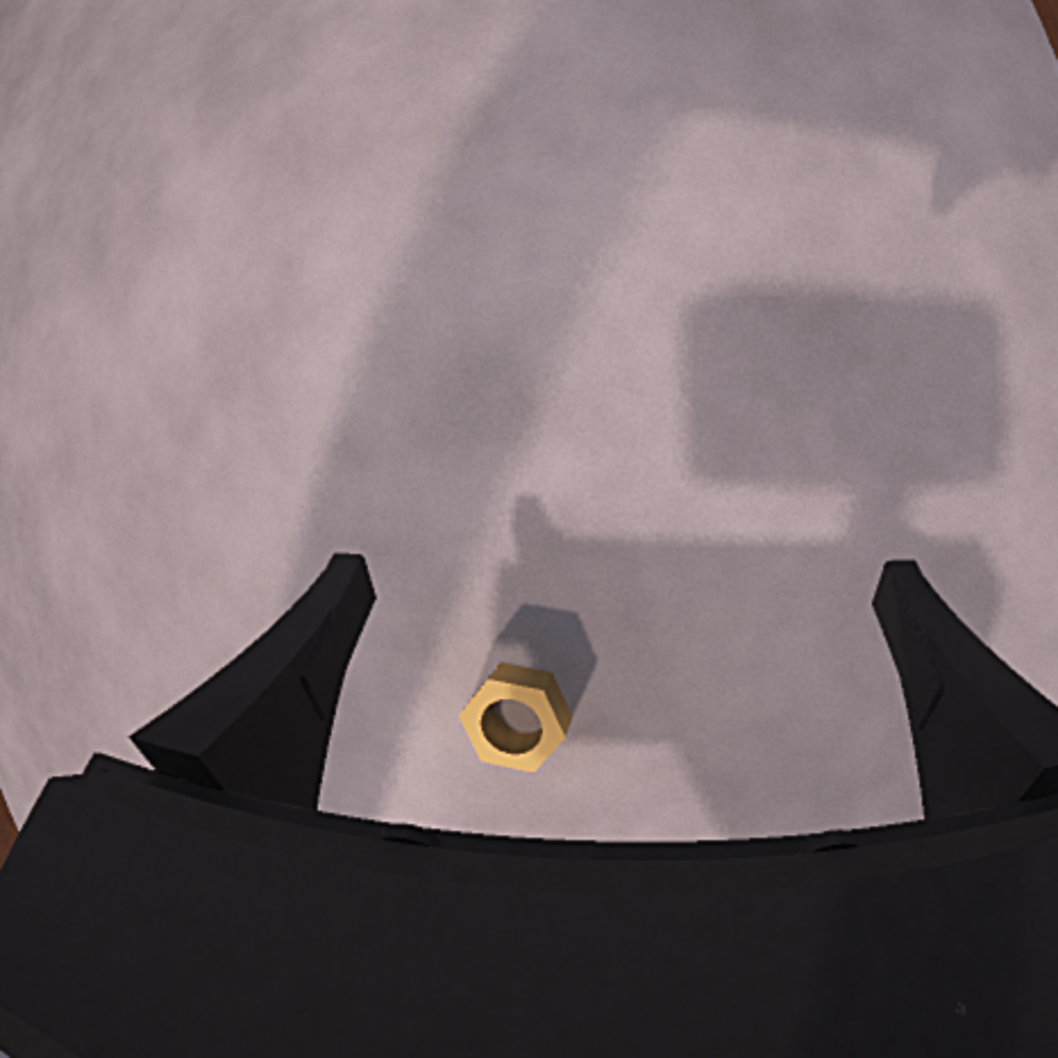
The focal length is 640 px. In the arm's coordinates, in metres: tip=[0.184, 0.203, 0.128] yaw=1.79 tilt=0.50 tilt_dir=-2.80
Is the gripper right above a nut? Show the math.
Nut: at (511, 741)
Going straight down, the gripper lands at: (642, 521)
Error right in the image ≈ -0.035 m
Error up in the image ≈ -0.063 m
Image right, in the arm's axes = (cos(yaw), sin(yaw)) = (cos(1.79), sin(1.79)) = (-0.217, 0.976)
Image up, in the arm's axes = (-sin(yaw), cos(yaw)) = (-0.976, -0.217)
Move = error right × image right + error up × image up = -0.035 × (-0.217, 0.976) + (-0.063) × (-0.976, -0.217) = (0.069, -0.020) m
New position = tip + move = (0.184, 0.203) + (0.069, -0.020) = (0.253, 0.183) m
Length of the move = √(0.069² + (-0.020)²) = 0.072 m
Lined up (within 0.02 m)? 0.072 ≥ 0.02, so no
